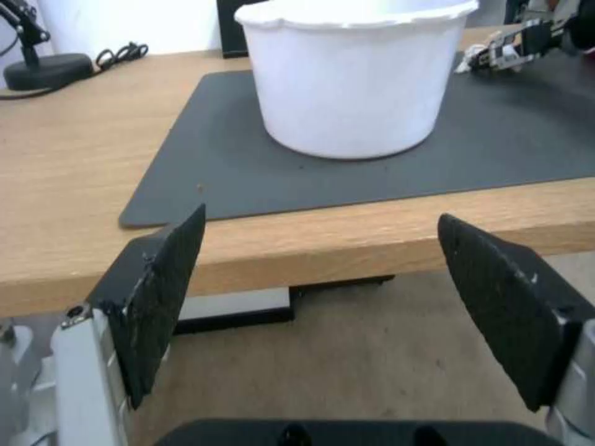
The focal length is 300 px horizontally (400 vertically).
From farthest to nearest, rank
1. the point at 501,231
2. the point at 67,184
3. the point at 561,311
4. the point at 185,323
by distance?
the point at 185,323
the point at 67,184
the point at 501,231
the point at 561,311

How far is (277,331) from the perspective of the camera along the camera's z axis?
1097 millimetres

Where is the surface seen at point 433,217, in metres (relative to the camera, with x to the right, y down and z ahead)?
(0.097, -0.004, 0.212)

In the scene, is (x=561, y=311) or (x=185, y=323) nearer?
(x=561, y=311)

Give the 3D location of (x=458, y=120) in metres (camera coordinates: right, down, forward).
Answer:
(0.171, -0.082, 0.317)

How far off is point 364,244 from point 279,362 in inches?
34.69

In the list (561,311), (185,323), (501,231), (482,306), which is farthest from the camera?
(185,323)

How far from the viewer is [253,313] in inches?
43.98

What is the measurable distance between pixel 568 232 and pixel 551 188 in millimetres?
34

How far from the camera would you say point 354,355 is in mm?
1003

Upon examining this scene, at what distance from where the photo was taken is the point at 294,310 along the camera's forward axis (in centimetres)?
115.1

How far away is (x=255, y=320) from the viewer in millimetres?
1118

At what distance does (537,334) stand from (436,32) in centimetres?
19.5

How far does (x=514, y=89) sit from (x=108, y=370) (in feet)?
1.53

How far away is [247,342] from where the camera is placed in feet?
3.52

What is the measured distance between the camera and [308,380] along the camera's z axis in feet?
3.13

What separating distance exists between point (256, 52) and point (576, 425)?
0.25 meters

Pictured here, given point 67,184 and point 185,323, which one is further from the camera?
point 185,323

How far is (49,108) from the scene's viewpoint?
44.3 centimetres

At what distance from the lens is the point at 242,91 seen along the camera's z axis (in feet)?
1.44

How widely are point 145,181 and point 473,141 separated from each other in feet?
0.99

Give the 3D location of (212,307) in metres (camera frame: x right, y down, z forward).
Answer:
(-0.305, 0.229, 1.102)

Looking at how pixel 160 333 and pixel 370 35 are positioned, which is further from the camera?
pixel 370 35
